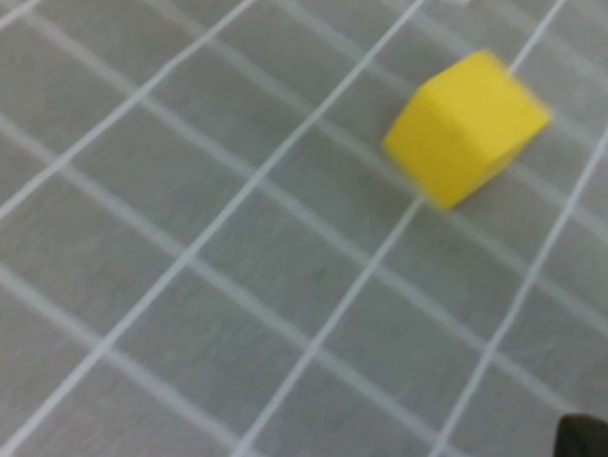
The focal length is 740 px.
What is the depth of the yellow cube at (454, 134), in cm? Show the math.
Physical size ~ 4.7 cm
Edge pixels: (413, 176), (512, 77)
Apparent size = sqrt((512 - 413)**2 + (176 - 77)**2) = 140 px
Distance = focal length * physical size / apparent size = 740 * 4.7 / 140 = 24.8 cm
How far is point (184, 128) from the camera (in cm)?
25.0
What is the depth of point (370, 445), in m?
0.222
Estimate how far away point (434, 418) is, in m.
0.232
